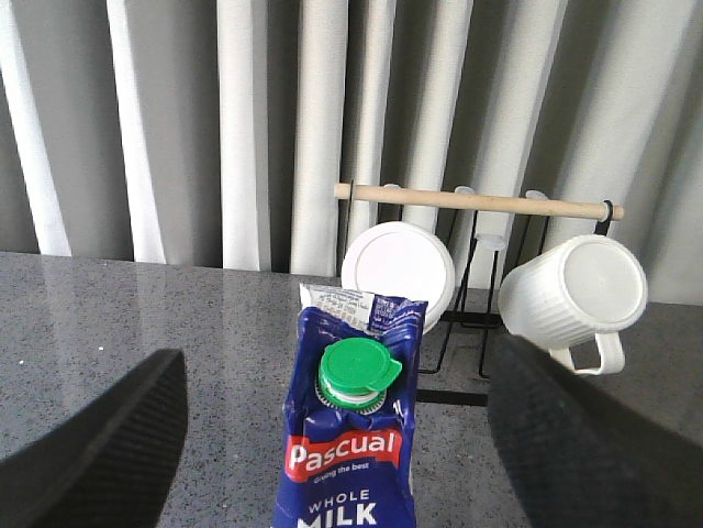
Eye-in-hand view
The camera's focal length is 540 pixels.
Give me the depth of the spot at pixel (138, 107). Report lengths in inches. Roughly 22.3 in.
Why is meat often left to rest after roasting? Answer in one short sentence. Resting helps the meat keep its juices when it is cut.
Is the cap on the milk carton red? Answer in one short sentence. No, the cap is green.
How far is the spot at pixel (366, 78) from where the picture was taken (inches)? Roughly 21.2 in.
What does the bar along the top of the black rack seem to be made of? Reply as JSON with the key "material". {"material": "wood"}
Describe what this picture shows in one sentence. A carton of Pascual whole milk stands on a speckled grey surface in front of a rack holding white mugs, with curtains behind.
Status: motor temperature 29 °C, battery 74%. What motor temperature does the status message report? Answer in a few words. 29 °C
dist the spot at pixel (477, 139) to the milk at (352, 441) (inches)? Roughly 17.1 in.
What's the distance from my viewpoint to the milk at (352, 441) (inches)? Roughly 9.0 in.
